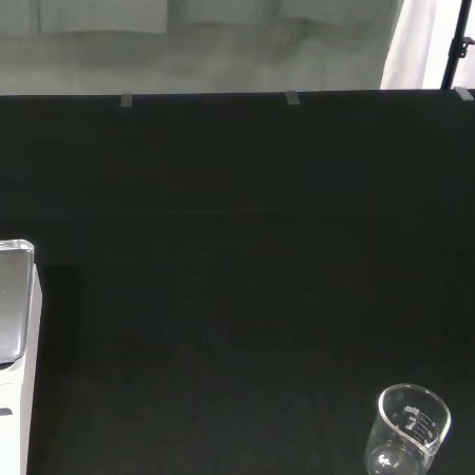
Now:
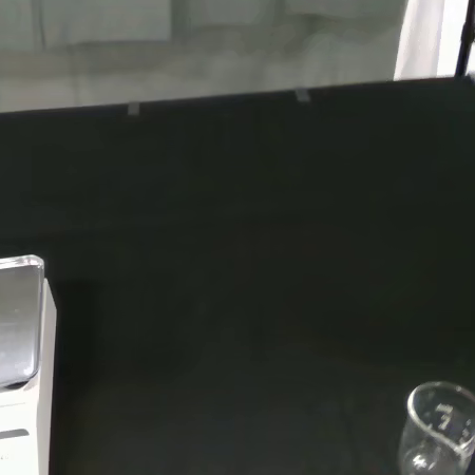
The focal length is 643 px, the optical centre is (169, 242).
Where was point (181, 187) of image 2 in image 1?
[169, 181]
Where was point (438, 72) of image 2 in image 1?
[424, 84]
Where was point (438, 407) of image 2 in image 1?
[406, 409]
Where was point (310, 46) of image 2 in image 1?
[302, 51]
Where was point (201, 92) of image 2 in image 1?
[192, 88]
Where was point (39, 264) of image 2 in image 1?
[29, 248]
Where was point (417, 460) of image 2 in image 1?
[382, 459]
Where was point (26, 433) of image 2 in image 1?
[10, 412]
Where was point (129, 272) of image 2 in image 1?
[115, 262]
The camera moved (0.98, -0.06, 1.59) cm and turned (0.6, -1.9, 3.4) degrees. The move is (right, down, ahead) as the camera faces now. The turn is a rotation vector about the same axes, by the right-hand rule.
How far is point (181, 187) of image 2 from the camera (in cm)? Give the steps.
Same point in image 1: (169, 181)
Lens distortion: small
Without the rotation = (169, 181) rotated by (-0.6, 1.9, -3.4) degrees = (187, 187)
Parallax in x = 187 - 181 = 6 px, too small to triangulate
Depth by eye ≈ 84.5 cm
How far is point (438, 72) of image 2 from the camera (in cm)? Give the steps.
Same point in image 1: (424, 84)
Lens distortion: small
Without the rotation = (424, 84) rotated by (-0.6, 1.9, -3.4) degrees = (438, 73)
Parallax in y = 73 - 72 = 1 px, too small to triangulate
Depth by eye ≈ 133.8 cm
